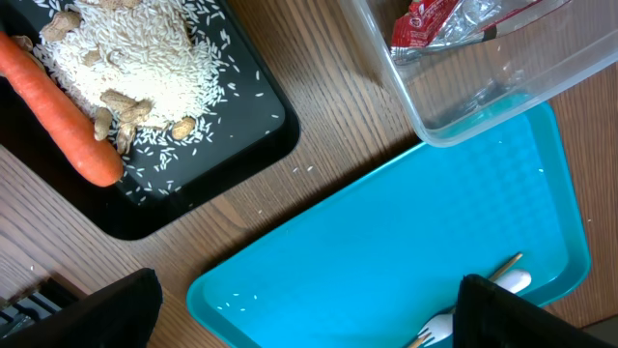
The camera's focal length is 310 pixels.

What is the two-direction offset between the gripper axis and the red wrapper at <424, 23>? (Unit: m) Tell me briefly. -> Roughly 0.077 metres to the right and 0.071 metres up.
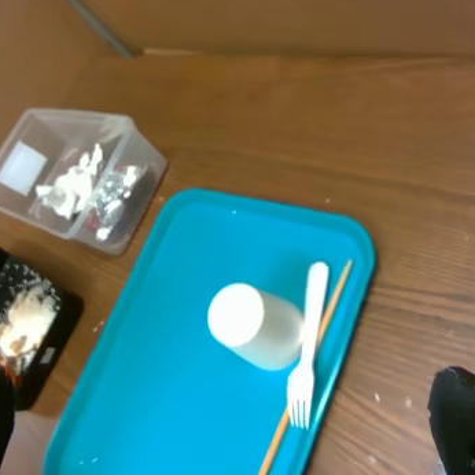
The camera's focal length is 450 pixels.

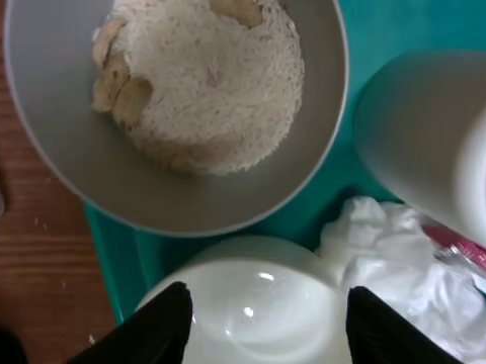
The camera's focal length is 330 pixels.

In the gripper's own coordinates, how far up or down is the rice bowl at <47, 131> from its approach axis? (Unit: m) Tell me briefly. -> 0.035 metres up.
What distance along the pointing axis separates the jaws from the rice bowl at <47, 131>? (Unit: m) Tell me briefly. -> 0.048 metres ahead.
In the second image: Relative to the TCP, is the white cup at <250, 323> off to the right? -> Yes.
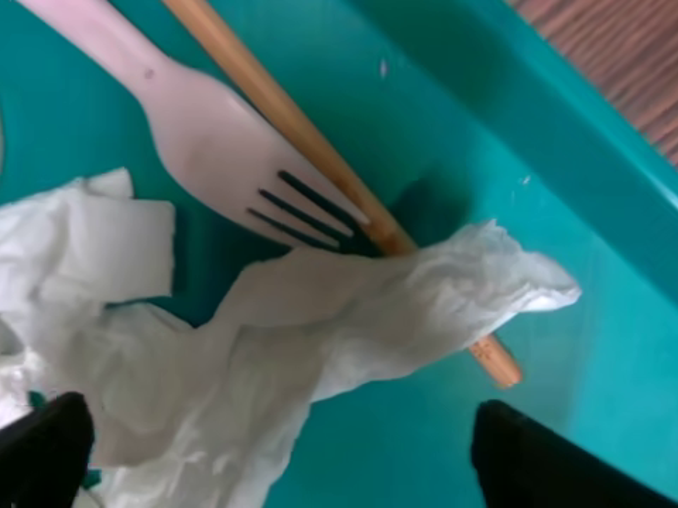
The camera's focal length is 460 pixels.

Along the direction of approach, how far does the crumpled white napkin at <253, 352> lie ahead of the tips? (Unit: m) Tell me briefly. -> Roughly 0.017 metres.
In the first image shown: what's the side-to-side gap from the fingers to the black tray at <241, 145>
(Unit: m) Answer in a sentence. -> It's 0.060 metres to the left.
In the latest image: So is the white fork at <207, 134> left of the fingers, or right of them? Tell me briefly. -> Left, judging by the image.
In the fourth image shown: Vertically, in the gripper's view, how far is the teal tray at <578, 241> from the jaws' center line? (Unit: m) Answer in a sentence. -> Nudge it 0.027 metres up.
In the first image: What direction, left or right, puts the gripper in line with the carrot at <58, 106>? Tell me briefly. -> From what I can see, left.
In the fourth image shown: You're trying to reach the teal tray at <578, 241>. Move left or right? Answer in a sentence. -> I'd say right.
